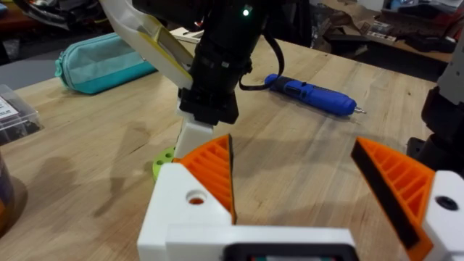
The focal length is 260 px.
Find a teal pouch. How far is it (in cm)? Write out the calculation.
Pixel: (101, 64)
Opposite edges: (93, 38), (111, 87)
Size in the image = √((111 − 93)² + (87 − 38)²) = 52 px
Real size ≈ 10.3 cm
Distance from the camera = focal length × real size / size in the image = 260 × 10.3 / 52 = 51.5 cm
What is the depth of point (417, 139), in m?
0.50
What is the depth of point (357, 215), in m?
0.36
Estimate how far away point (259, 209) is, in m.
0.35
